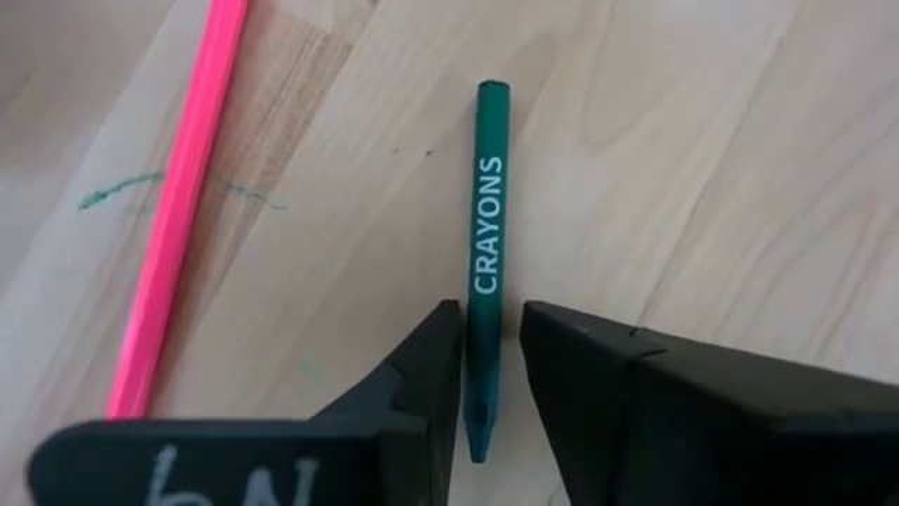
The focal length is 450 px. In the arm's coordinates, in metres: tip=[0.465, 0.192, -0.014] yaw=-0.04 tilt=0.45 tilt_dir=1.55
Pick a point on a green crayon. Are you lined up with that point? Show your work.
Green crayon: at (486, 260)
Spot straight below the gripper: (493, 326)
Error right in the picture ≈ -0.003 m
Error up in the picture ≈ 0.016 m
Picture right, in the arm's axes = (cos(yaw), sin(yaw)) = (cos(-0.04), sin(-0.04)) = (0.999, -0.040)
Picture up, in the arm's axes = (-sin(yaw), cos(yaw)) = (0.040, 0.999)
Move = error right × picture right + error up × picture up = -0.003 × (0.999, -0.040) + 0.016 × (0.040, 0.999) = (-0.002, 0.016) m
Goal = tip + move = (0.465, 0.192) + (-0.002, 0.016) = (0.463, 0.208) m
Length of the move = √((-0.002)² + 0.016²) = 0.016 m
Lined up (within 0.02 m)? 0.016 < 0.02, so yes
